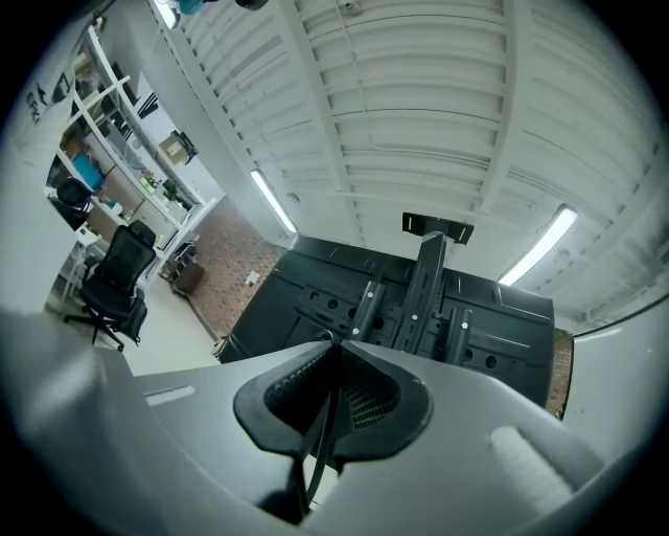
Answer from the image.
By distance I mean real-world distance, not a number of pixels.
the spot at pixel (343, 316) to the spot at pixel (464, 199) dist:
172 centimeters.
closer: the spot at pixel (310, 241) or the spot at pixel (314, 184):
The spot at pixel (310, 241).
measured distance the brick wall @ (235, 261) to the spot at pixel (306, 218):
240 centimeters.
